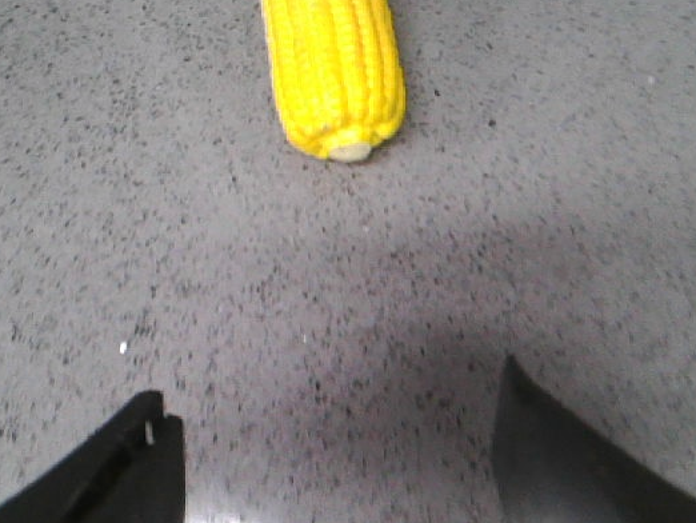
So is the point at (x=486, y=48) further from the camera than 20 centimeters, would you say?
Yes
